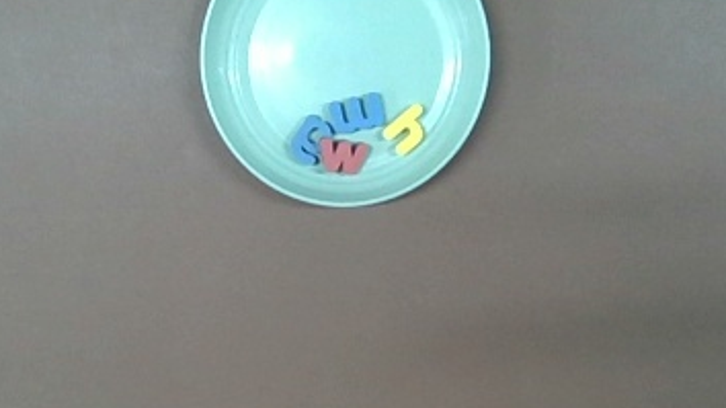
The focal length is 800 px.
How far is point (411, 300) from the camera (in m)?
0.61
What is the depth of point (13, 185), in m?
0.60
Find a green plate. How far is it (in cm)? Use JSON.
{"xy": [343, 5], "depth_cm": 55.7}
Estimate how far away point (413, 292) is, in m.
0.61
